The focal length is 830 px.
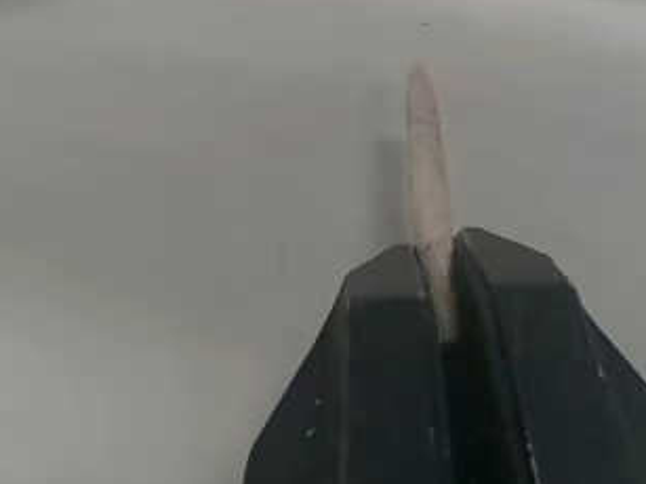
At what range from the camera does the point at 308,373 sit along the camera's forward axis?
74 mm

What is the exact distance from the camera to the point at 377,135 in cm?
12.8

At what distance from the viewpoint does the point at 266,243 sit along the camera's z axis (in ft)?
0.373

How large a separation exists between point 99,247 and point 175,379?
0.023 m

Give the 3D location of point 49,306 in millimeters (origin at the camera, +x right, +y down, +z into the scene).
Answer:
(-34, 8, 106)

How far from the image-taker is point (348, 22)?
0.152 m

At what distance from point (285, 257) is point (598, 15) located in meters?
0.092

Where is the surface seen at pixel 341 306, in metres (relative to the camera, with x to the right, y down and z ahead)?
(0.002, 0.006, 0.078)

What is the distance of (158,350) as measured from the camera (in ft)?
0.337

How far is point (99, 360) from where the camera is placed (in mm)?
101

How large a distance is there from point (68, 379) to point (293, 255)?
32 mm

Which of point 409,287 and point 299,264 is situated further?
point 299,264

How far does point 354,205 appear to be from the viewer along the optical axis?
11.8cm

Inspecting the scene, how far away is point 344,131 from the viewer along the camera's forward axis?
129 mm

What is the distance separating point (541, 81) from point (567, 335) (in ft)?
0.273

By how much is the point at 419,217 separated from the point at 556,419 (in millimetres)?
48

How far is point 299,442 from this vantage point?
0.067m

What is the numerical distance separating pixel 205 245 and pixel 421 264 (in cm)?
3.8

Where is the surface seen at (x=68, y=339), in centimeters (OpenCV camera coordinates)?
(-3.1, 1.2, 10.3)
